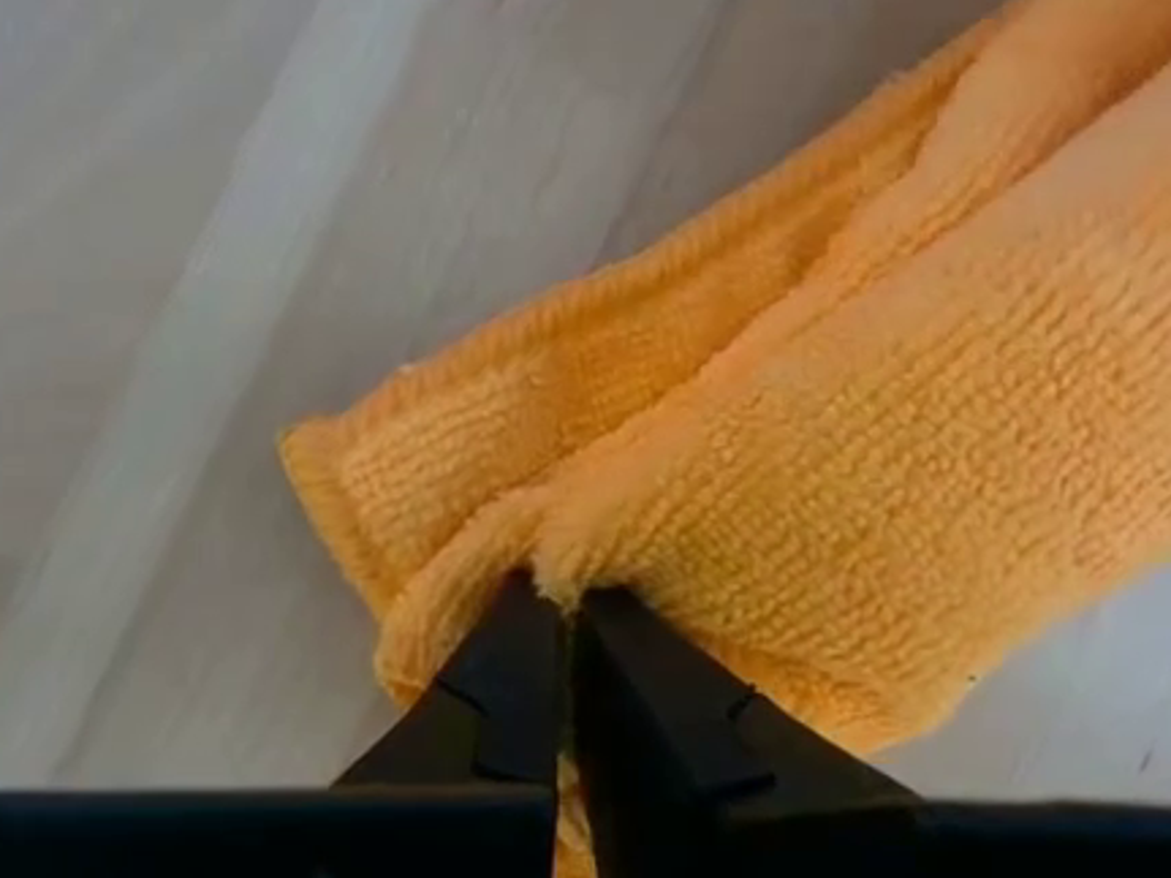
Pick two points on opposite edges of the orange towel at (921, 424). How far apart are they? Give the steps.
Real size ≈ 5.8 cm
Edges: (770, 171), (1041, 626)
Size in pixels = √((1041 − 770)² + (626 − 171)²) = 530 px
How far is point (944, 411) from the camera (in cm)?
8.7
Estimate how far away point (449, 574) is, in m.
0.097
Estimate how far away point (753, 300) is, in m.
0.101
